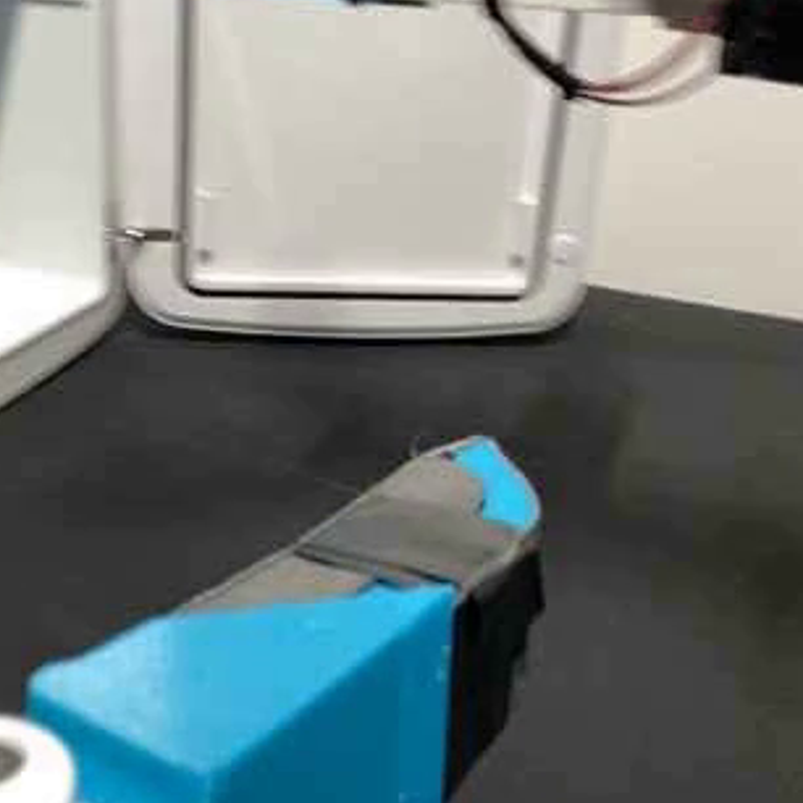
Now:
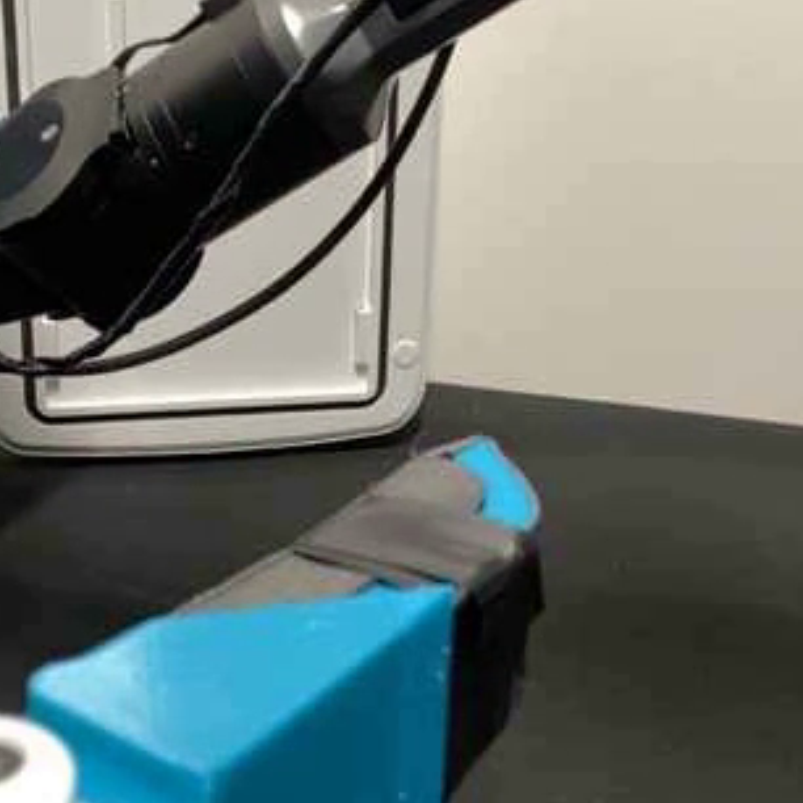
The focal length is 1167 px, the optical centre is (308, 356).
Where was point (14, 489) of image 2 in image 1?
[161, 362]
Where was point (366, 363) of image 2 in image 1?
[521, 256]
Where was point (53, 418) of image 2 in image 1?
[204, 291]
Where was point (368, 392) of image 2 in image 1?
[522, 286]
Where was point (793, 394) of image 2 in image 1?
out of view
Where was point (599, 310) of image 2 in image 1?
[775, 218]
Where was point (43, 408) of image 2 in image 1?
[194, 279]
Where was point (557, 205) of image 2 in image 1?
[741, 103]
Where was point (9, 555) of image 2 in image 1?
[159, 419]
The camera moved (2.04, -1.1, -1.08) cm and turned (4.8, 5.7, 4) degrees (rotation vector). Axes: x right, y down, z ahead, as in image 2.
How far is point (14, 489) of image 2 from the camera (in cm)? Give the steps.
Match in image 1: (161, 362)
Lens distortion: small
With the camera's turn undone = (161, 362) rotated by (-4.8, -5.7, -4) degrees = (45, 476)
Shift in x = 45 - 14 = 31 px
Pixels from centre = 45 - 308 = -263 px
Depth = (focal length * move right - pixels from centre * move ahead) / shift = (1167 * 2.04 - (-263) * (-1.08)) / 31 = (2380.68 - 284.04) / 31 = 2096.64 / 31 = 67.6 cm
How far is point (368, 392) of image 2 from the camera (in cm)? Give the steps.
Match in image 1: (522, 286)
Lens distortion: small
With the camera's turn undone = (522, 286) rotated by (-4.8, -5.7, -4) degrees = (402, 374)
Shift in x = 402 - 368 = 34 px
Pixels from centre = 402 - 308 = 94 px
Depth = (focal length * move right - pixels from centre * move ahead) / shift = (1167 * 2.04 - 94 * (-1.08)) / 34 = (2380.68 - (-101.52)) / 34 = 2482.2 / 34 = 73.0 cm
